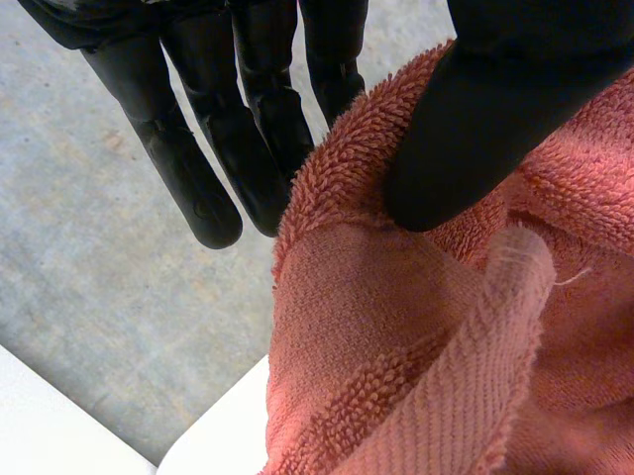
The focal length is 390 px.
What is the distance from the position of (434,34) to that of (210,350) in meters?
0.670

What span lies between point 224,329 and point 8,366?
0.298 meters

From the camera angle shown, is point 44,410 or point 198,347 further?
point 198,347

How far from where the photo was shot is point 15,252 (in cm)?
55.8

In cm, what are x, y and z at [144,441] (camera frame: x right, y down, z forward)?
(-28.5, 33.0, 63.2)

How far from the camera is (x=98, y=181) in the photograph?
575 millimetres

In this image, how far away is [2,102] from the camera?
535 mm

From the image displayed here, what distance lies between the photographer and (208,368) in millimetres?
647

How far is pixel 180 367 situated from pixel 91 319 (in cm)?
15.7

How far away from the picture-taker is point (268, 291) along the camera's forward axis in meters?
0.658

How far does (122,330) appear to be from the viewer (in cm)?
60.7

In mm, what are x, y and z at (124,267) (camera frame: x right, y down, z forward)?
(-299, 42, 597)

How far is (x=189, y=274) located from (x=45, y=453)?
28.8 centimetres

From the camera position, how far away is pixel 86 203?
0.575 m

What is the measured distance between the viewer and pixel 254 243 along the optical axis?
0.643m

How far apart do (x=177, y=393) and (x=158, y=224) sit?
28.1 cm

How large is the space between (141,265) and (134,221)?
0.230 ft

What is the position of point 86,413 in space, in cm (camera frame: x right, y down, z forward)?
(-35.6, 26.6, 59.3)

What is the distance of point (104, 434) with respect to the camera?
58.8 cm
